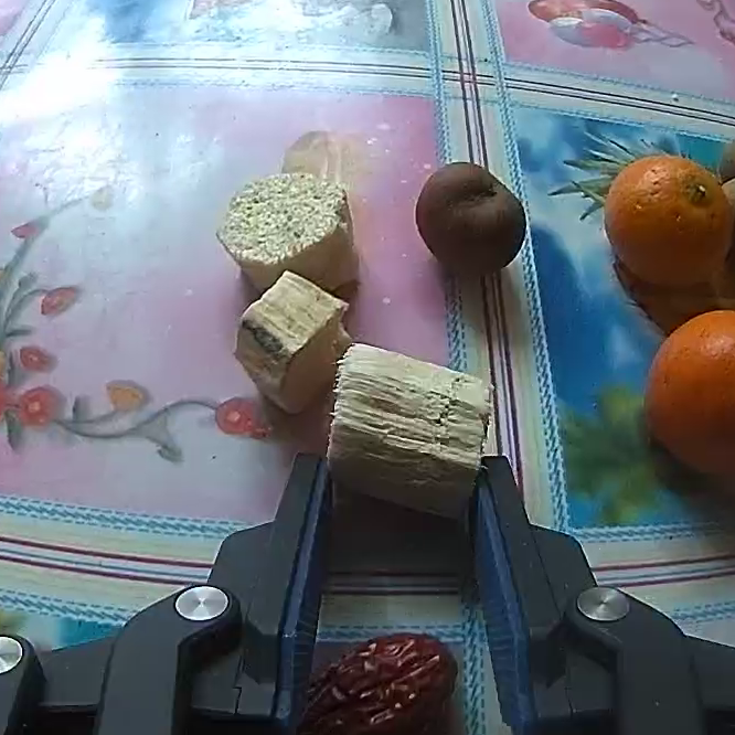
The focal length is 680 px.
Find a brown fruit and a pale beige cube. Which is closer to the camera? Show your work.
Brown fruit: at (469, 221), depth ~ 14.6 cm
Pale beige cube: at (407, 425), depth ~ 11.5 cm
Compare the depths: 11.5 < 14.6
Closer to the camera: pale beige cube
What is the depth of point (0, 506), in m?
0.118
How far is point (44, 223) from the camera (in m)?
0.155
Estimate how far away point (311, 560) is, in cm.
9.3
